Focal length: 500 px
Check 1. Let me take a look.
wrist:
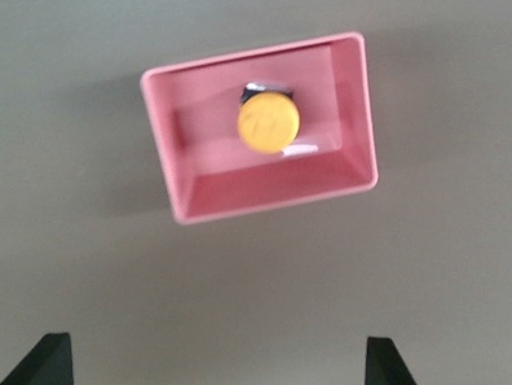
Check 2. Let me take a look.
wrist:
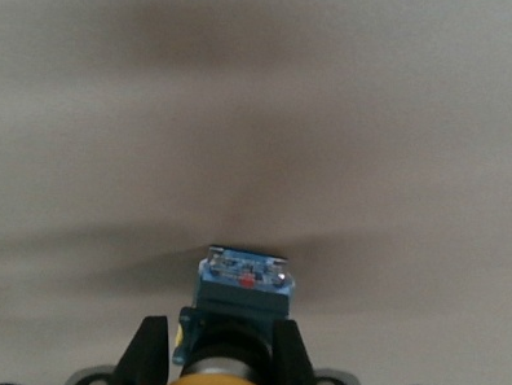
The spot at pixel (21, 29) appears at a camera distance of 166 mm.
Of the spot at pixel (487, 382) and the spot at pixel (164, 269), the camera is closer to the spot at pixel (164, 269).
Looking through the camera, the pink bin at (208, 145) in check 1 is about 404 mm away.
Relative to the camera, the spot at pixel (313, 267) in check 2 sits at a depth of 208 mm.
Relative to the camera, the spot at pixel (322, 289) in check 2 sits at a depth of 212 mm.
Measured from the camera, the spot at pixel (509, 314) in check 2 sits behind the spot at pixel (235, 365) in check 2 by 76 mm.
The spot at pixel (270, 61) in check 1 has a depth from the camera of 382 mm.
